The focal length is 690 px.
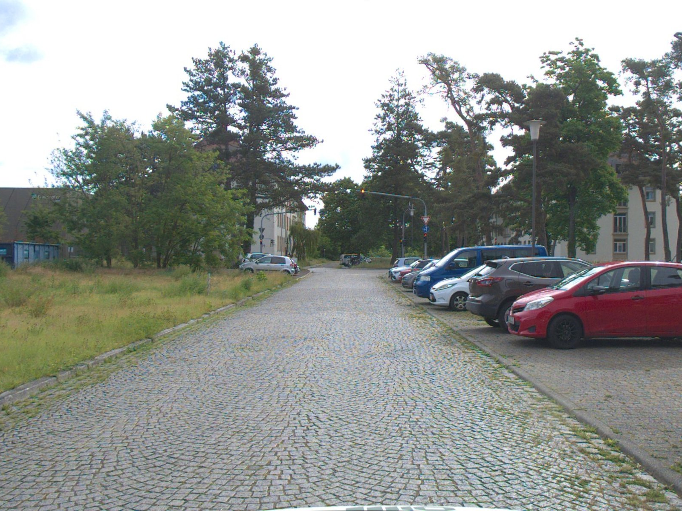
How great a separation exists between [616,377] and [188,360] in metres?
6.10

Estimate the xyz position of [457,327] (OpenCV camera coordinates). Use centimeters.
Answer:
(270, 160, 1592)

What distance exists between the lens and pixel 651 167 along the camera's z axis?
77.2m

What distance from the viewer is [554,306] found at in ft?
39.7

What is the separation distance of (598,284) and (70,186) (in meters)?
37.7

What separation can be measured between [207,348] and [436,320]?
7975mm

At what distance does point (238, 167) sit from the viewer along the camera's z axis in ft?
209

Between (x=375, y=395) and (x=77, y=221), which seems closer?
(x=375, y=395)

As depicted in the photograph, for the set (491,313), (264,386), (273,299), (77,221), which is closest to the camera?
(264,386)

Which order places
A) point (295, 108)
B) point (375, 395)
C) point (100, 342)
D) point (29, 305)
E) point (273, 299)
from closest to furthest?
point (375, 395) < point (100, 342) < point (29, 305) < point (273, 299) < point (295, 108)

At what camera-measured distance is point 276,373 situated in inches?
355

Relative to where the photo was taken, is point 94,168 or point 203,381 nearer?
point 203,381

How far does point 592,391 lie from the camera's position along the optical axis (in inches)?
326

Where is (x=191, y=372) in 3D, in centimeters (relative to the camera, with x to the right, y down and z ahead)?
(-202, 150, 935)

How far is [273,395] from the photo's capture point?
768 cm

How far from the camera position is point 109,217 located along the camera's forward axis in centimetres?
4619

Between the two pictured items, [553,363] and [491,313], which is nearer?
[553,363]

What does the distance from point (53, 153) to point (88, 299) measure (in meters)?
27.5

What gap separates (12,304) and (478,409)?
16.6 m

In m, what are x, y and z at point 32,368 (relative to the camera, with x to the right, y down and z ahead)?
(-3.88, 1.36, 8.79)

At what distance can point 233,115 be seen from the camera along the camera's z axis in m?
70.2

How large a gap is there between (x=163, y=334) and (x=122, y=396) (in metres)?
6.07

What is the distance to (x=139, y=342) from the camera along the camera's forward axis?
12514mm
